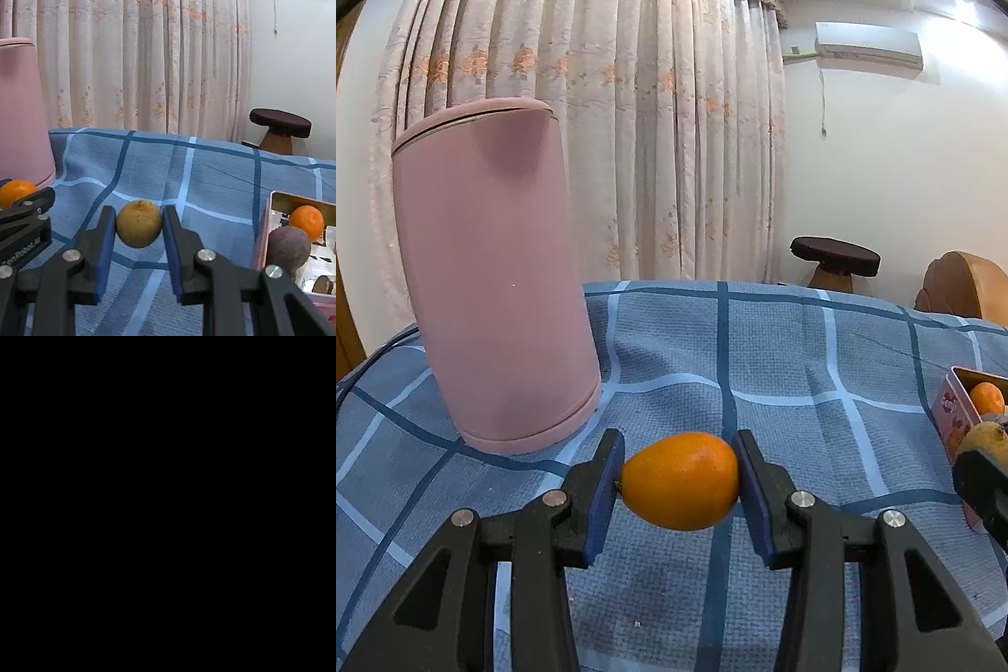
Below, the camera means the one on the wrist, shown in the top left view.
| the flowered curtain at pixel <106, 33> distance to camera | 101.4 cm |
| estimated depth of the blue checked cloth at pixel <217, 170> | 32.0 cm |
| d(point <226, 175>, the brownish round fruit at pixel <138, 224>) | 22.9 cm |
| point <55, 57>/the brownish round fruit at pixel <138, 224> farther from lens | Point <55, 57> |
| estimated depth of point <2, 308> | 4.2 cm |
| farther one between point <280, 246> and point <226, 175> | Point <226, 175> |
